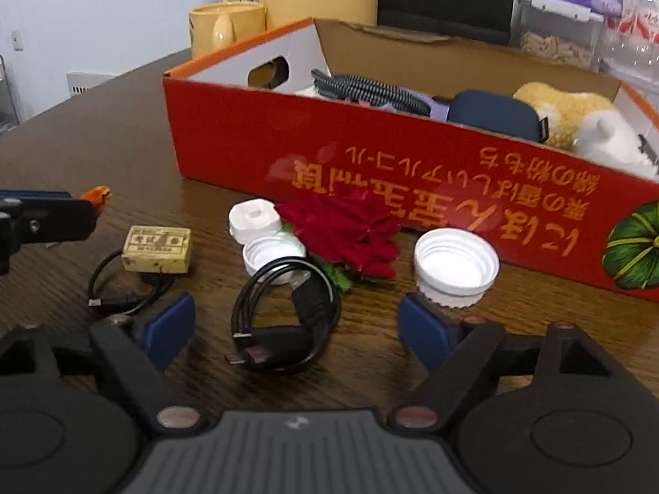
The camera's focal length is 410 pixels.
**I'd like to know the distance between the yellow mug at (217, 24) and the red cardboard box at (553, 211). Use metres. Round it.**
0.38

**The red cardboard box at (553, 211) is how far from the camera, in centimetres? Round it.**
16

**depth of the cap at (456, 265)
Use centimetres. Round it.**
17

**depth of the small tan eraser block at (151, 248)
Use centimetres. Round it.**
18

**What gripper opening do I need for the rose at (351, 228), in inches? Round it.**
2

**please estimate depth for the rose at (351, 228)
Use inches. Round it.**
7

